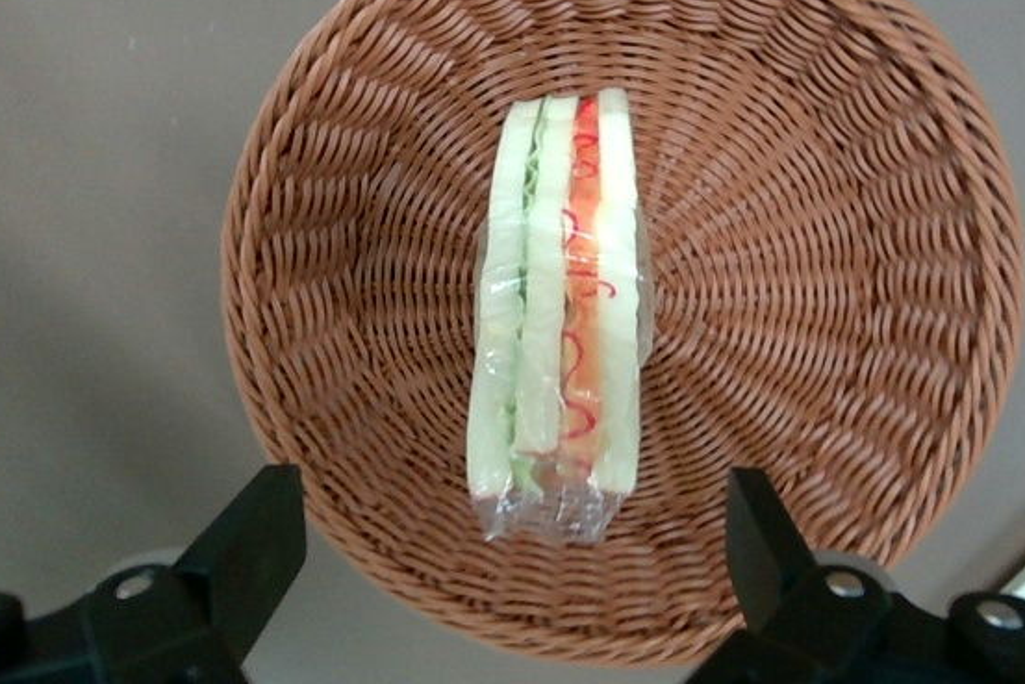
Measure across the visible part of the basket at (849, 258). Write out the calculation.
Physical size ~ 28.8 cm
Opposite edges: (264, 444), (978, 94)
Apparent size = sqrt((978 - 264)**2 + (444 - 94)**2) = 795 px
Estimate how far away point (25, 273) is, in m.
0.325
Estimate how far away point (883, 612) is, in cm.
9.9
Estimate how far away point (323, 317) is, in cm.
29.5
